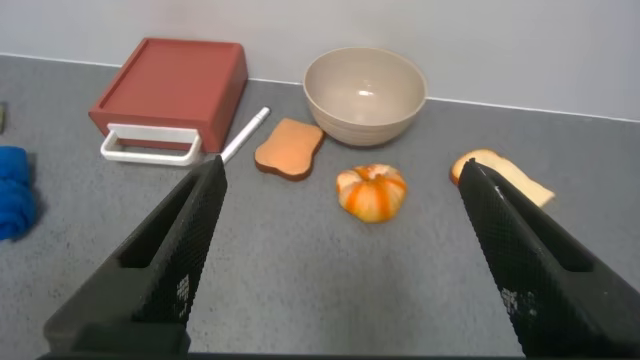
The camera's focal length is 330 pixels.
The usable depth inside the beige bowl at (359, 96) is 3.2 inches.
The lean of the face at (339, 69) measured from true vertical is 26°.
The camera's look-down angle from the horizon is 54°.
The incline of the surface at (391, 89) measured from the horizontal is 58°.
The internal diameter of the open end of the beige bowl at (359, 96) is 7.3 inches.
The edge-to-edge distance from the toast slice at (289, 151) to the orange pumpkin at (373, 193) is 1.7 inches.
